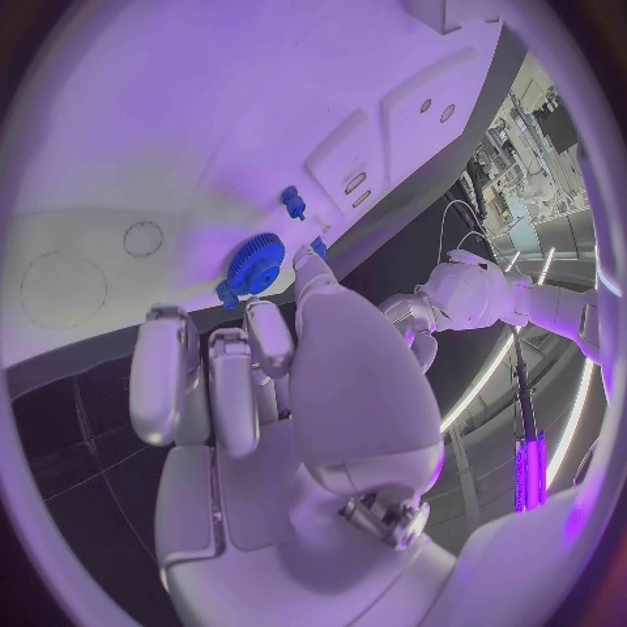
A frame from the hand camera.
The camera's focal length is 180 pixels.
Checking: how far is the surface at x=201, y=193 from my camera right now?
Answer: Looks like 3.1 in.
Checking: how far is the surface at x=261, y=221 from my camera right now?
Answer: Looks like 5.2 in.
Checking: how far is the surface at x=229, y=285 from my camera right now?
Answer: Looks like 6.1 in.
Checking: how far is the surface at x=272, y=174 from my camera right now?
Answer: Looks like 3.9 in.
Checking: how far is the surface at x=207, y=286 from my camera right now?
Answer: Looks like 6.1 in.
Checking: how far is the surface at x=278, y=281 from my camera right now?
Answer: Looks like 10.8 in.
